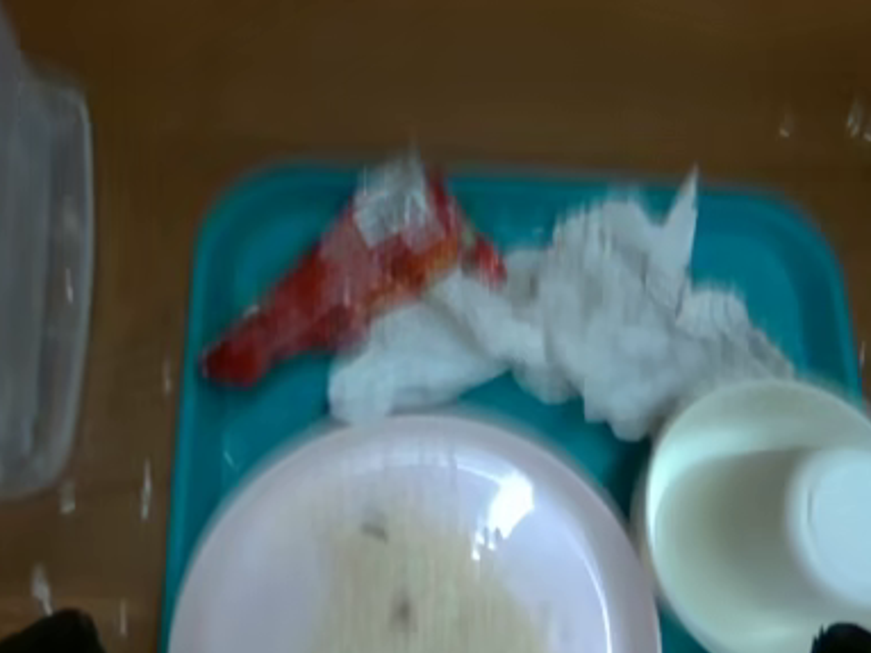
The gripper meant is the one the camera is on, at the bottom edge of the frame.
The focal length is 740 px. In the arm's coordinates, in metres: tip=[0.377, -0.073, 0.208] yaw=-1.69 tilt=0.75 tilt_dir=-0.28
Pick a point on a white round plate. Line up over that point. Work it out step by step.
White round plate: at (444, 465)
Spot straight below the gripper: (374, 617)
Error right in the image ≈ 0.026 m
Error up in the image ≈ 0.062 m
Image right, in the arm's axes = (cos(yaw), sin(yaw)) = (cos(-1.69), sin(-1.69)) = (-0.119, -0.993)
Image up, in the arm's axes = (-sin(yaw), cos(yaw)) = (0.993, -0.119)
Move = error right × image right + error up × image up = 0.026 × (-0.119, -0.993) + 0.062 × (0.993, -0.119) = (0.058, -0.033) m
Target = tip + move = (0.377, -0.073) + (0.058, -0.033) = (0.435, -0.106) m
Length of the move = √(0.058² + (-0.033)²) = 0.067 m
Lined up before moving (within 0.02 m)? 0.067 ≥ 0.02, so no
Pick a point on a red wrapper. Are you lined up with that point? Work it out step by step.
Red wrapper: at (399, 240)
Spot straight below the gripper: (374, 617)
Error right in the image ≈ 0.003 m
Error up in the image ≈ 0.154 m
Image right, in the arm's axes = (cos(yaw), sin(yaw)) = (cos(-1.69), sin(-1.69)) = (-0.119, -0.993)
Image up, in the arm's axes = (-sin(yaw), cos(yaw)) = (0.993, -0.119)
Move = error right × image right + error up × image up = 0.003 × (-0.119, -0.993) + 0.154 × (0.993, -0.119) = (0.153, -0.021) m
Target = tip + move = (0.377, -0.073) + (0.153, -0.021) = (0.530, -0.094) m
Length of the move = √(0.153² + (-0.021)²) = 0.154 m
Lined up (within 0.02 m)? 0.154 ≥ 0.02, so no
